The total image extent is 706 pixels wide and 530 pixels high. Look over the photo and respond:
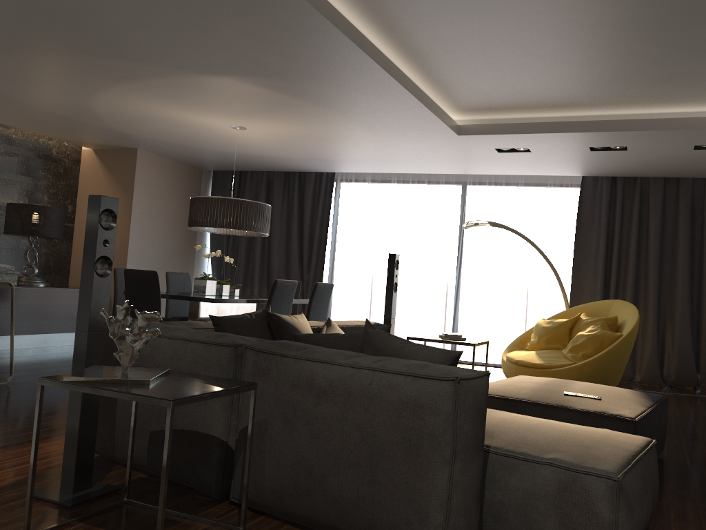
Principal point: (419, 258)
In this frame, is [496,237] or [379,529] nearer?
[379,529]

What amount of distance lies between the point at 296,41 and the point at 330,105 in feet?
4.45

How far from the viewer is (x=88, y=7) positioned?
11.9 ft

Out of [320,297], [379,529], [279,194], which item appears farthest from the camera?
[279,194]

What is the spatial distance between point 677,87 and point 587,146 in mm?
1341

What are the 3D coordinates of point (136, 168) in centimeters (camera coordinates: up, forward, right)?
(115, 773, -360)

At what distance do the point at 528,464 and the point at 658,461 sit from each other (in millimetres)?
1997

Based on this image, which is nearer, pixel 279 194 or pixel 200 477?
pixel 200 477

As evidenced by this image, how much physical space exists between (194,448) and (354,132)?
4087mm

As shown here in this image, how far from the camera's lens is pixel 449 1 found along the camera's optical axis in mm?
3622

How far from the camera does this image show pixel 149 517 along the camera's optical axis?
7.80 feet

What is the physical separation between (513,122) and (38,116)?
16.3ft

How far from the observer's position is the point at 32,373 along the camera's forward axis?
5294 millimetres

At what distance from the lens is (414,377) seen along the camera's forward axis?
215cm

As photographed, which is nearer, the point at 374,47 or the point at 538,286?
the point at 374,47

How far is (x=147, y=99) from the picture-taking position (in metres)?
5.49

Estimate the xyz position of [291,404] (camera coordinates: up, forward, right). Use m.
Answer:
(-0.57, 2.37, -0.50)

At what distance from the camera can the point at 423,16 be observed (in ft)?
12.6

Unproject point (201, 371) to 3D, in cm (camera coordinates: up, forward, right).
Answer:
(-50, 267, -96)

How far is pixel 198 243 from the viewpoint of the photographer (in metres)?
9.01

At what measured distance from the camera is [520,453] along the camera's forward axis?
2254 mm

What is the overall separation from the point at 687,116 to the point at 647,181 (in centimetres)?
219

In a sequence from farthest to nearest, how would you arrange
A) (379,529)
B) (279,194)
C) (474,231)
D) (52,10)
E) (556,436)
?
(279,194)
(474,231)
(52,10)
(556,436)
(379,529)
